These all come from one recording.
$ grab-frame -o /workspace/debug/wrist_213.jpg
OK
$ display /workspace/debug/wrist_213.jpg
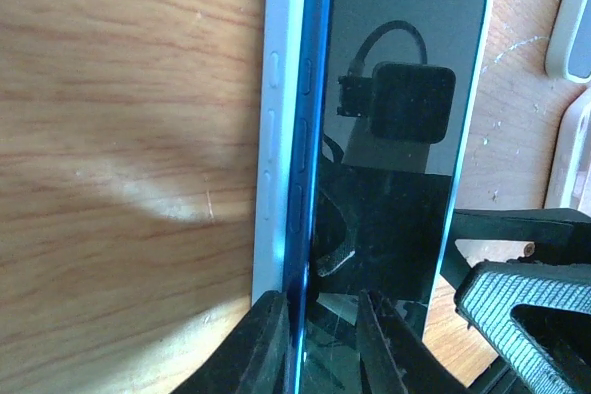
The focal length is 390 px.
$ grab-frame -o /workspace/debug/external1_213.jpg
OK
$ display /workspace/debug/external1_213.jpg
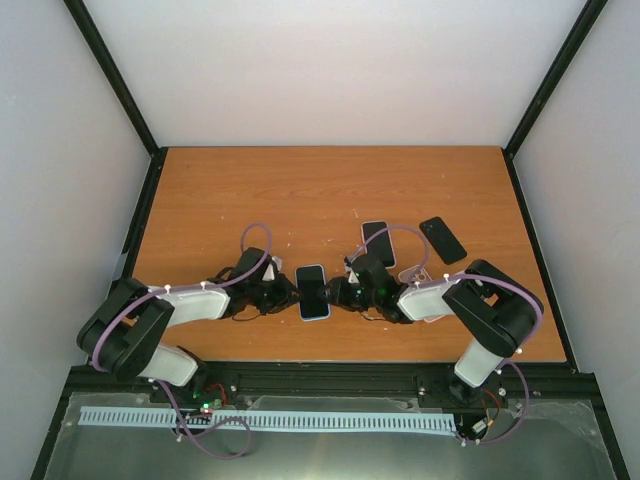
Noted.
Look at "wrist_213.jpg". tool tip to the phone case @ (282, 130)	46 millimetres
